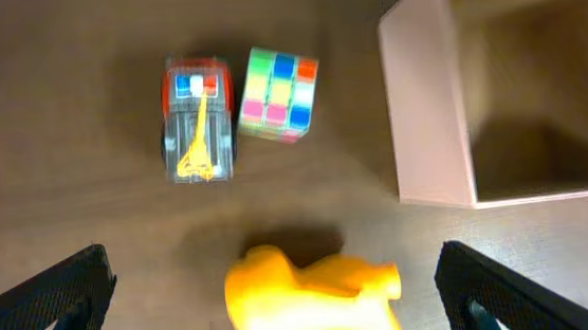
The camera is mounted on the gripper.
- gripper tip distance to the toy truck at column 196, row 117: 162 millimeters
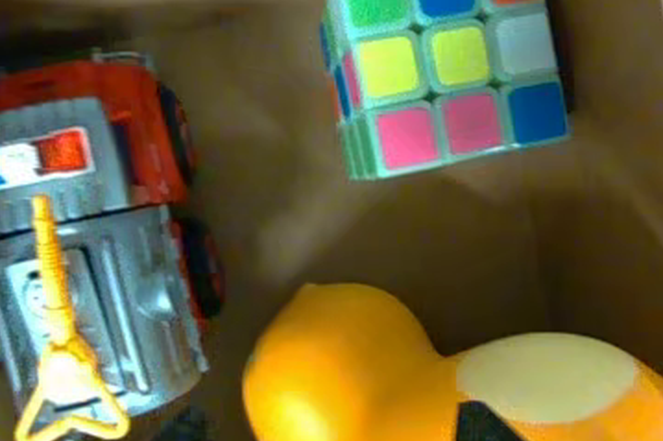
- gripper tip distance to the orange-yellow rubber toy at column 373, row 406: 64 millimeters
